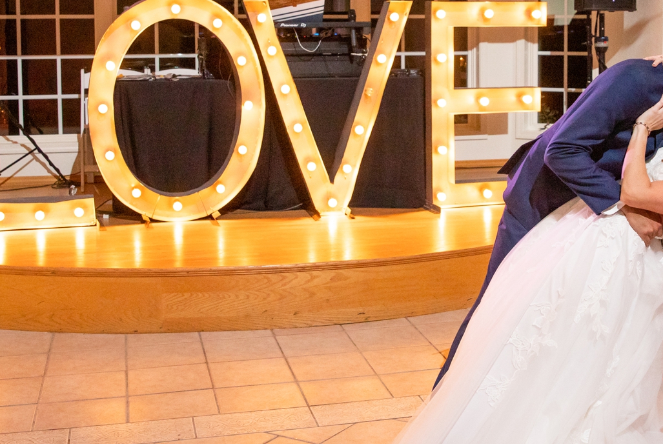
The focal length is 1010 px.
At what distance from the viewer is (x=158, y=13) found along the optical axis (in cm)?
593

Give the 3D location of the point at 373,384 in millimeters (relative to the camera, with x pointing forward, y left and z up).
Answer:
(4383, -187, -684)

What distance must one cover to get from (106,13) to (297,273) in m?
4.17

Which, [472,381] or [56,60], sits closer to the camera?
[472,381]

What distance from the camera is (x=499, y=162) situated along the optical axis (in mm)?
8926

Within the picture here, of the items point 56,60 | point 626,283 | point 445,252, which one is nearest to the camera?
point 626,283

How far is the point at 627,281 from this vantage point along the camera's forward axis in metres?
2.96

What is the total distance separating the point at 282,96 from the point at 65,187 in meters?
2.48

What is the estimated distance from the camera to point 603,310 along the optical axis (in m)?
2.94

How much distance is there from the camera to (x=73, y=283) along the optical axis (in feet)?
17.0

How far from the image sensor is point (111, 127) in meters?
5.97

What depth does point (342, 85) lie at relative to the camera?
6.62 meters

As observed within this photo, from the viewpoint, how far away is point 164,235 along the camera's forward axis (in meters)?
5.93

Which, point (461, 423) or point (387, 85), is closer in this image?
point (461, 423)

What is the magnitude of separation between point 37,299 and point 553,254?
3106mm

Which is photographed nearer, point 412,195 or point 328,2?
point 412,195

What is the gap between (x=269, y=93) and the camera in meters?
6.47

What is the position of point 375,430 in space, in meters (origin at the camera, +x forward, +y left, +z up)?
(3.91, -0.17, -0.78)

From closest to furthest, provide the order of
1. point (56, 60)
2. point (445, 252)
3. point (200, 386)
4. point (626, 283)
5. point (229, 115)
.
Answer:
point (626, 283) → point (200, 386) → point (445, 252) → point (229, 115) → point (56, 60)

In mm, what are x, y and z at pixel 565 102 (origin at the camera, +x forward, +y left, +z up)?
(8728, -2071, 1055)

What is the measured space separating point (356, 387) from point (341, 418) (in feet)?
1.08

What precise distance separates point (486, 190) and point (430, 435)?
354 cm

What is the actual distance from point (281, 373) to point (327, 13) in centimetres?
443
